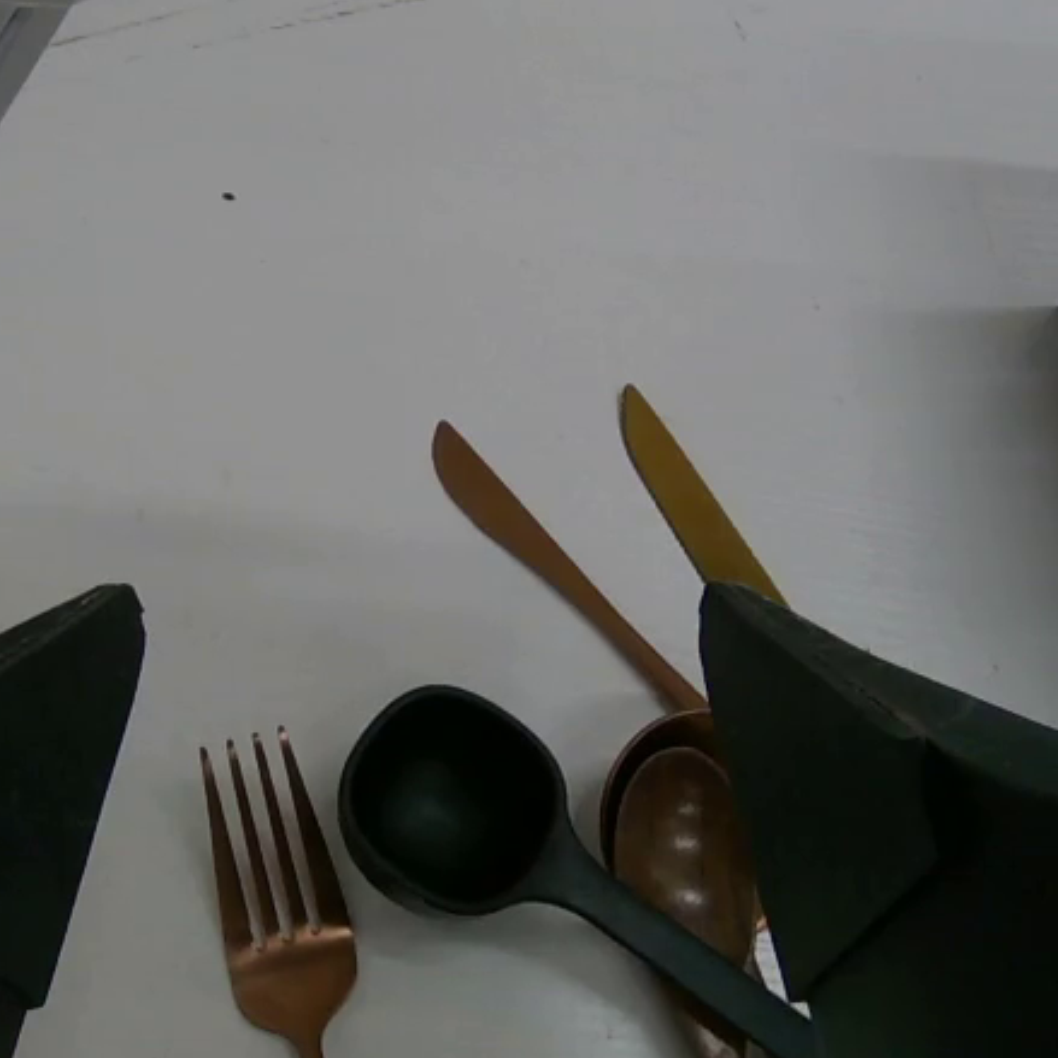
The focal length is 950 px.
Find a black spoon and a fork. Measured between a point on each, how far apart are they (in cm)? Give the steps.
Black spoon: at (456, 825), depth ≈ 20.2 cm
Fork: at (295, 965), depth ≈ 19.9 cm
Gap in the image plane ≈ 4.5 cm
Depth gap = 20.2 − 19.9 = 0.3 cm
Distance = √(gap in the image plane² + depth gap²) = √(4.5² + 0.3²) = 4.5 cm
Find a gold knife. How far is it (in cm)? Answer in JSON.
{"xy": [692, 512], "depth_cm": 27.1}
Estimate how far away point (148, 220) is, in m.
0.330
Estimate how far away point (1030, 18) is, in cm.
43.6
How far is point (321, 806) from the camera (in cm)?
22.0
